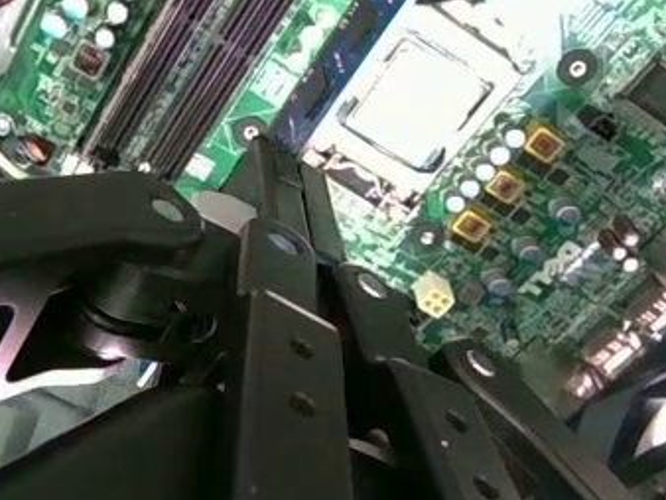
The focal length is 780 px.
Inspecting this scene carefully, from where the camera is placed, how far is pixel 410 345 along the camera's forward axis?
4.77 inches

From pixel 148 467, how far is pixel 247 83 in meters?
0.199

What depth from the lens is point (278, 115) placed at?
0.260m

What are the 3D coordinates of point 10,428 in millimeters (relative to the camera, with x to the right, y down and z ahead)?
(-132, 74, 306)

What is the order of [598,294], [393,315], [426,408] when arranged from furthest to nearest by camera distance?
[598,294]
[393,315]
[426,408]

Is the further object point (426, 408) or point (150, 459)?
point (426, 408)

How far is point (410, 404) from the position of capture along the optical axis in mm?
97

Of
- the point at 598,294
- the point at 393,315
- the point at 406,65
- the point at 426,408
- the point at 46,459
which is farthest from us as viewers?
the point at 598,294

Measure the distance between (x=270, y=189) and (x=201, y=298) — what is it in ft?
0.133

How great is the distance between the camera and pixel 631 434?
0.862ft

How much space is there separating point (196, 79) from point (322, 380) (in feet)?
0.586

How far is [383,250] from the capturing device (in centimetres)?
29.2

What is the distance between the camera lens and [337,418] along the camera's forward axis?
0.085m

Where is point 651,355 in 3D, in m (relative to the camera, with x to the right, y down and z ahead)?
(0.098, 0.033, 0.259)

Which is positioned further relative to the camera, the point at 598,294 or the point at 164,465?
the point at 598,294

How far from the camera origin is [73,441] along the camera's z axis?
71mm

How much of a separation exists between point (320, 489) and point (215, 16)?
0.193m

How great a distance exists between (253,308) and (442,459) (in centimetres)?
2.8

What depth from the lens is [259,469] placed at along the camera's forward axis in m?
0.070

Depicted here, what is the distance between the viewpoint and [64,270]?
0.310 ft

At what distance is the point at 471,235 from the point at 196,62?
11.3 centimetres

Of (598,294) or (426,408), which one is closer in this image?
(426,408)

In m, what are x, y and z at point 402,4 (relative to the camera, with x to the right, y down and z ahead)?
(0.021, -0.075, 0.243)
